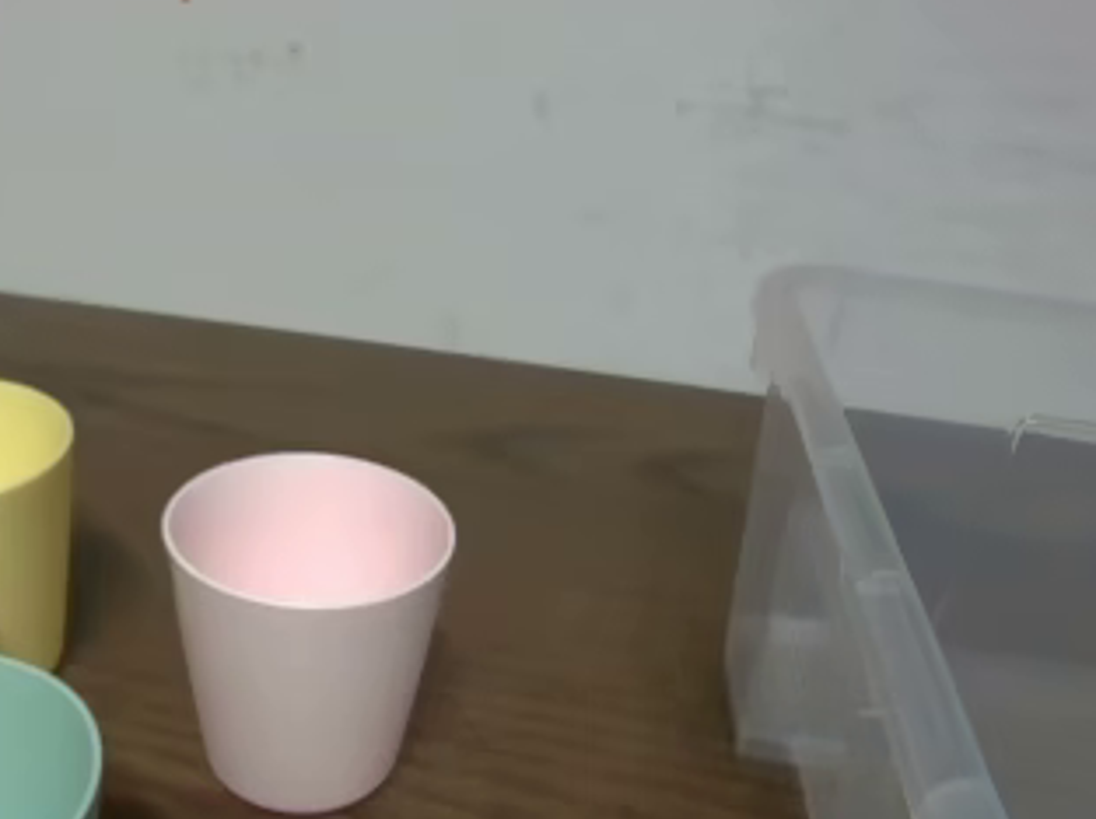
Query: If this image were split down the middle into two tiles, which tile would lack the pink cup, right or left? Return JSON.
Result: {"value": "right"}
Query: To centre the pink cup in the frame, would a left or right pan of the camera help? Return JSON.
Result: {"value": "left"}
